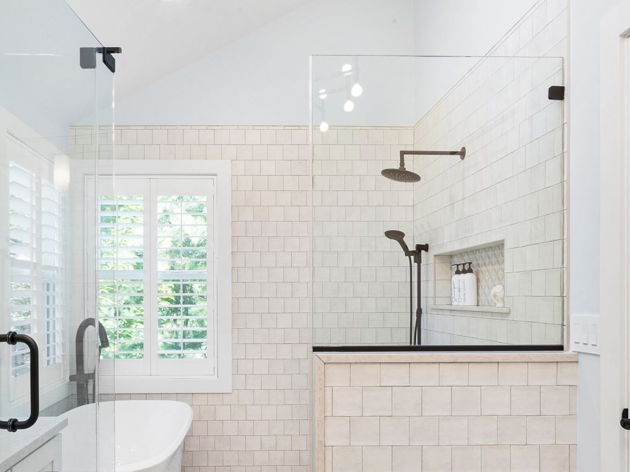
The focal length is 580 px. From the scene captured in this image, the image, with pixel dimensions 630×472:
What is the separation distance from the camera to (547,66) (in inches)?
89.3

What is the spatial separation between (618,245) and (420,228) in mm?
630

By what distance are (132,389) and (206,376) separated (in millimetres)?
501

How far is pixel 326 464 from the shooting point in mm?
1983

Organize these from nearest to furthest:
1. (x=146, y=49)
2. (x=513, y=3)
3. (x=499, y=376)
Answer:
(x=499, y=376) → (x=513, y=3) → (x=146, y=49)

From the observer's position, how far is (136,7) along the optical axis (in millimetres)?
2890

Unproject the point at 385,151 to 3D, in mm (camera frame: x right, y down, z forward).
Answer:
(245, -300, 2215)

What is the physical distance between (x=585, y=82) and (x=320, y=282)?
110cm

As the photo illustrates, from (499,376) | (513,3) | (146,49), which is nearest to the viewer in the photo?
(499,376)

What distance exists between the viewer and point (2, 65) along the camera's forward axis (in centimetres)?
128

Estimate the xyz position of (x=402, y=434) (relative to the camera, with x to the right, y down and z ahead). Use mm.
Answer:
(300, 702, 2025)

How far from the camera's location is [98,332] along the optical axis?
1.93 metres

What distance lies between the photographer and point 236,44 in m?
4.01

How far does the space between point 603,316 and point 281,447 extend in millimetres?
2449

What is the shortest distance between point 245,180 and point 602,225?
96.5 inches

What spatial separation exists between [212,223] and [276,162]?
590 millimetres

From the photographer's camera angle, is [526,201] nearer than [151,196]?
Yes

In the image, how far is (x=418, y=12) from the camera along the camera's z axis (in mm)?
4031

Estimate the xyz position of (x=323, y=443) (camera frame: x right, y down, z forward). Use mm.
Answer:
(24, 728, 1986)

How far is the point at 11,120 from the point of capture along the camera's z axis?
4.37 ft

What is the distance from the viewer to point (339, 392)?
2011mm

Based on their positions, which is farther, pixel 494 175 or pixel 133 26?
pixel 133 26
